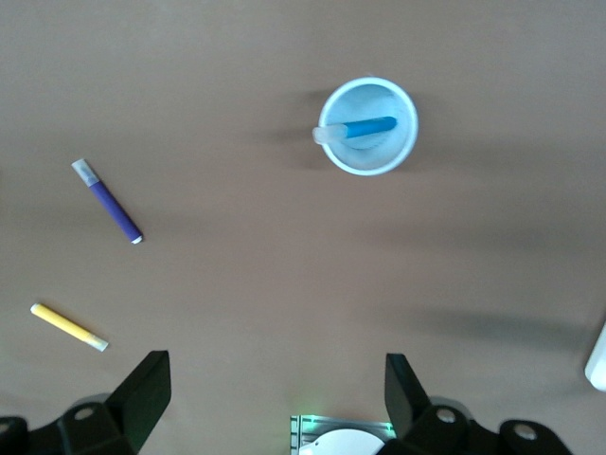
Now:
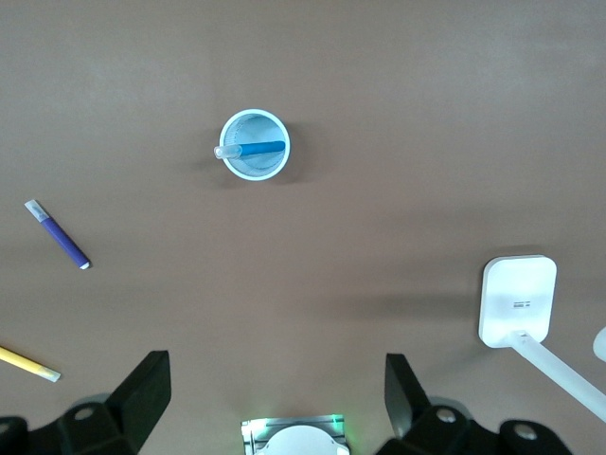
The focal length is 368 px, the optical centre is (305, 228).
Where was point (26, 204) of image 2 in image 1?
[74, 164]
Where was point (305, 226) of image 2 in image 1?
[401, 225]
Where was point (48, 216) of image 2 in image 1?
[98, 180]
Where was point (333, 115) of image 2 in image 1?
[467, 88]
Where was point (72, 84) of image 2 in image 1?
[129, 17]
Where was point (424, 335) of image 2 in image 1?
[517, 362]
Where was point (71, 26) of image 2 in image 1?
out of view
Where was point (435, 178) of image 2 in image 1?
[584, 185]
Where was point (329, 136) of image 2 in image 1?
[456, 116]
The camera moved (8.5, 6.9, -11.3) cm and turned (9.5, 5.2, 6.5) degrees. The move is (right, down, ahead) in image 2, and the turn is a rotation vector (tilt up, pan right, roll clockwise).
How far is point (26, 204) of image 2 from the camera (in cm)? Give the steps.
In image 1: (74, 164)
Lens distortion: small
Without the rotation = (74, 164) rotated by (-9.5, -5.2, -6.5) degrees = (24, 253)
Disparity in y = 253 - 204 = 49 px
Pixels from centre = 253 - 228 = 25 px
Depth = (focal length * move down - pixels from centre * move ahead) / disparity = (368 * 6.9 - 25 * (-11.3)) / 49 = (2539.2 - (-282.5)) / 49 = 2821.7 / 49 = 57.6 cm
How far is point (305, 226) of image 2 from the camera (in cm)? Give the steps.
In image 1: (401, 225)
Lens distortion: small
Without the rotation = (401, 225) rotated by (-9.5, -5.2, -6.5) degrees = (369, 277)
Disparity in x = 369 - 305 = 64 px
Pixels from centre = 369 - 305 = 64 px
Depth = (focal length * move right - pixels from centre * move ahead) / disparity = (368 * 8.5 - 64 * (-11.3)) / 64 = (3128 - (-723.2)) / 64 = 3851.2 / 64 = 60.2 cm
